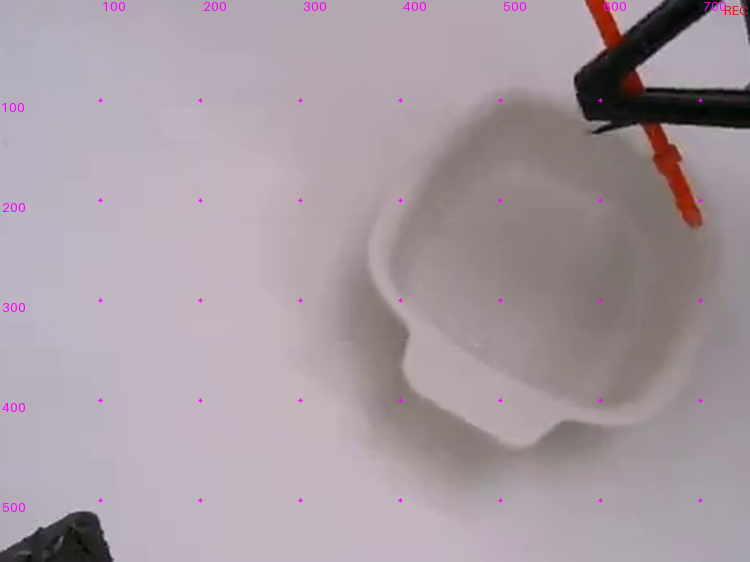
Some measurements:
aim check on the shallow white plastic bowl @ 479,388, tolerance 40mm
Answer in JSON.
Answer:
{"result": false}
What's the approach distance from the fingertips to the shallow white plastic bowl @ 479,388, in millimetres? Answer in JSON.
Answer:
{"result_mm": 136}
